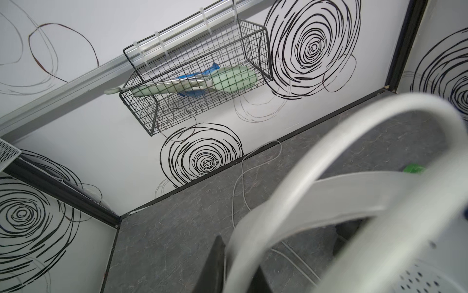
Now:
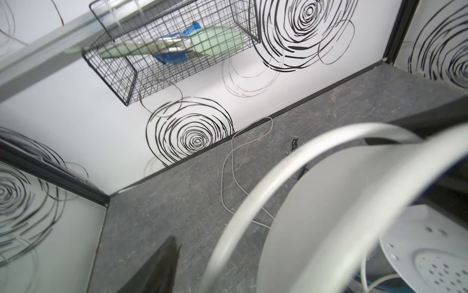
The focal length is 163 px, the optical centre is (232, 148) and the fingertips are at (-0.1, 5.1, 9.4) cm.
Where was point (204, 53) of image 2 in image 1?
[223, 90]
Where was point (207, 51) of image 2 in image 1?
[225, 89]
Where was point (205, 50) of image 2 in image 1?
[224, 88]
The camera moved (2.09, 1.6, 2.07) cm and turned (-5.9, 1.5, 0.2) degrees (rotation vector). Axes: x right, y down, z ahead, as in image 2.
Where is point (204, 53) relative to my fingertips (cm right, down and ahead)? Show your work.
Same point in image 1: (223, 90)
Lens distortion: small, but non-square pixels can throw off triangulation
Estimated depth ~ 27.1 cm
Right of the camera ~ -4.6 cm
Down from the camera ~ -14.7 cm
From the fingertips = (right, down, depth) - fingertips = (-4.6, -14.7, 27.1) - (-0.1, 5.1, 9.4) = (-4.5, -19.8, 17.7) cm
Is that point where the fingertips would close? no
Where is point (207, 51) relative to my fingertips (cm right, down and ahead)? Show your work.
Same point in image 1: (225, 89)
Lens distortion: small, but non-square pixels can throw off triangulation
Estimated depth ~ 26.9 cm
Right of the camera ~ -4.1 cm
Down from the camera ~ -15.0 cm
From the fingertips = (right, down, depth) - fingertips = (-4.1, -15.0, 26.9) - (-0.1, 5.1, 9.4) = (-4.0, -20.1, 17.5) cm
Is that point where the fingertips would close? no
